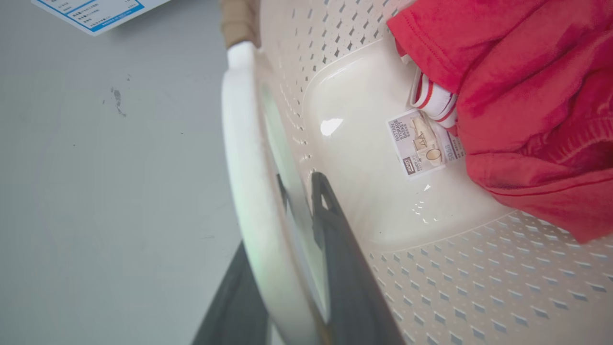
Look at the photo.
Question: Is the printed label sticker @ [424, 144] set back farther from the camera than the point at [53, 331]? Write 1 for yes and 0 for no.
Answer: 0

Question: The point at [381, 164] is how far from the camera?
Answer: 26.6 cm

Question: Distance from camera: which is greater, the point at [165, 223] or the point at [462, 220]?
Answer: the point at [165, 223]

Question: How far back from the point at [539, 147] is the point at [214, 261] along the optical axis?
Answer: 13.1 cm

Question: Depth estimate for the point at [188, 66], please.
Answer: 30.8 cm

